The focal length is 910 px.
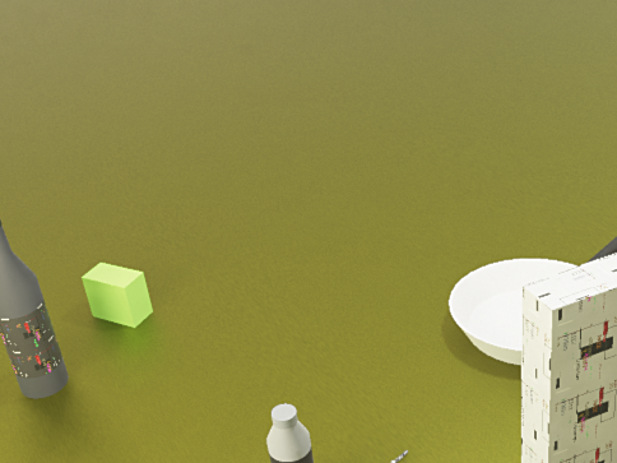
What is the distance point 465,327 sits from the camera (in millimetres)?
1383

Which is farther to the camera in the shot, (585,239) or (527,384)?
(585,239)

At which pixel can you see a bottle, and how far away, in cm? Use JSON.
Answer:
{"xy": [21, 315], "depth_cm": 129.7}

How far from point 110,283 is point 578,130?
3.460 ft

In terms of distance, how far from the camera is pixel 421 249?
63.67 inches

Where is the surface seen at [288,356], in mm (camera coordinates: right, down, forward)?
(-31, 192, 1392)

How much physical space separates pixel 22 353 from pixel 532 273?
0.80 meters

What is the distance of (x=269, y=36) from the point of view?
2.78 meters

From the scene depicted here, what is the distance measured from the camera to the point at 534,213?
1679mm

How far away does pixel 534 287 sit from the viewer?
98.6cm

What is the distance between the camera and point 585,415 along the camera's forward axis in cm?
104.3

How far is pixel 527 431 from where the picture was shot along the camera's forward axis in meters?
1.08

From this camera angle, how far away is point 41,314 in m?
1.32

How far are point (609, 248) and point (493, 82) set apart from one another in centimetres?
88.5

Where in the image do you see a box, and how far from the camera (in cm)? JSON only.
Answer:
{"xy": [117, 295], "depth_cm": 148.5}

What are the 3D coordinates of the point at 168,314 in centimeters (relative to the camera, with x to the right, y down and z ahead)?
(-23.8, 14.1, 153.0)

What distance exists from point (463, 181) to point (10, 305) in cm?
93.0
